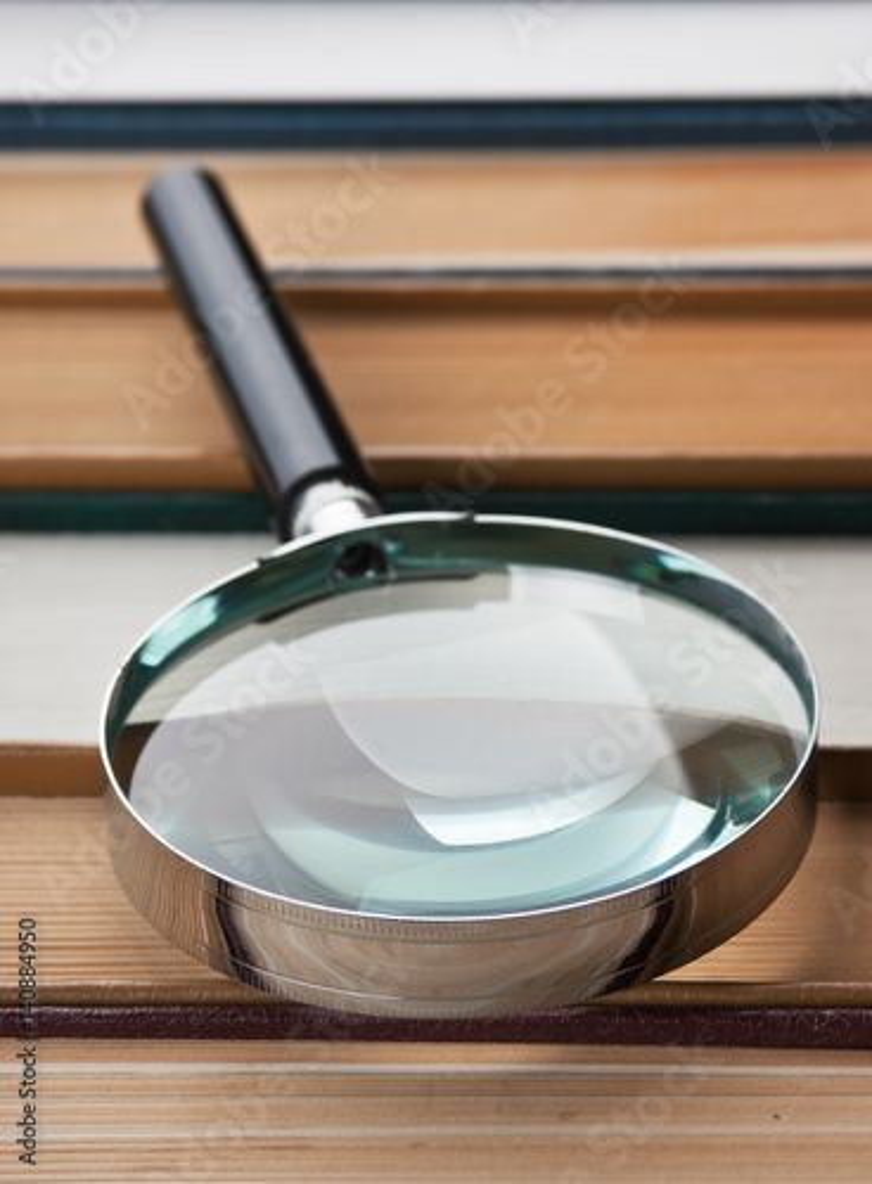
**Question:** If you measured from the camera, would the metal rim or the magnifying glass be closer?
**Answer:** The metal rim

**Question:** How wide is the metal rim, so I know how far to open the claw? Round it.
**Answer:** Roughly 9 cm

